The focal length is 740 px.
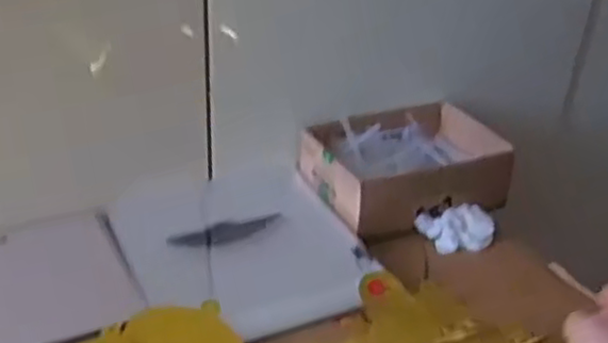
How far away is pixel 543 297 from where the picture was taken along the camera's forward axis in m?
0.713

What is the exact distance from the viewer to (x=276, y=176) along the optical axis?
76.5 centimetres

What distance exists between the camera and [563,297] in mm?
703

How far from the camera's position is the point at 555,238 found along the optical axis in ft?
3.396

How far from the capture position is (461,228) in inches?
28.64

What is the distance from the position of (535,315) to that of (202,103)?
1.245 feet

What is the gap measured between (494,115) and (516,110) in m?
0.036

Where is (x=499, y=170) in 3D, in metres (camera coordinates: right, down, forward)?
(0.197, 0.000, 0.759)

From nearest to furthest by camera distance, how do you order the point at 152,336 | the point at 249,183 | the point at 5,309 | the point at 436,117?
the point at 152,336 < the point at 5,309 < the point at 249,183 < the point at 436,117

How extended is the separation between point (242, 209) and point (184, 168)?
0.073 metres

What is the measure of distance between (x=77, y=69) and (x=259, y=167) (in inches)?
7.99

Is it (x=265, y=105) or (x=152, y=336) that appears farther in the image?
(x=265, y=105)

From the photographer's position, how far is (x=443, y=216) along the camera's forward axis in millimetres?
738

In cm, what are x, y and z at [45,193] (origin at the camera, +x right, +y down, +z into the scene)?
(-24.7, 2.1, 69.9)

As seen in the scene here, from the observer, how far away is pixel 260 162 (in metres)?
0.757

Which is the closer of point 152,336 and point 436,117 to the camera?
point 152,336

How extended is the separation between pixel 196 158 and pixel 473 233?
0.924 ft

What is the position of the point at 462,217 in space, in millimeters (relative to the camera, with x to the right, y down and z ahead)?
(155, 46, 735)

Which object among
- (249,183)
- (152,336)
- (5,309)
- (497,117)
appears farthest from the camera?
(497,117)

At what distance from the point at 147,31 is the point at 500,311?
43.9 centimetres

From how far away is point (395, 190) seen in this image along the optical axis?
0.716m

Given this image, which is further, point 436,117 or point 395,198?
point 436,117

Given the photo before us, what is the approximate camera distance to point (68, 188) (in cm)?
70.4
